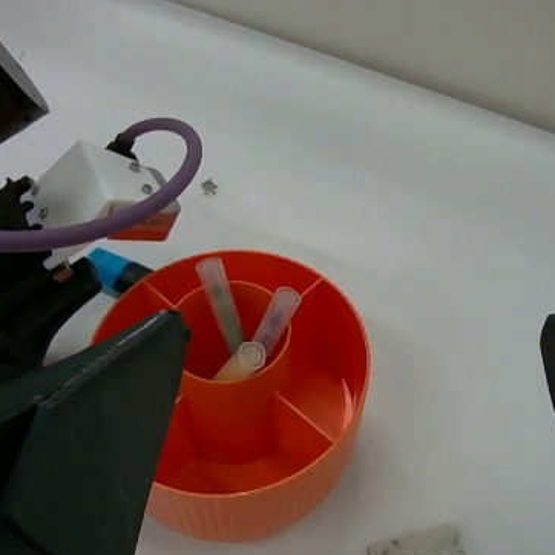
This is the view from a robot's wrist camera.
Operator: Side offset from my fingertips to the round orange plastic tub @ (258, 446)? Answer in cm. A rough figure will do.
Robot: Something like 6cm to the left.
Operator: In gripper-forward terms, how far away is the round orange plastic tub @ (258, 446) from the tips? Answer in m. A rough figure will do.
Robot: 0.05m ahead.
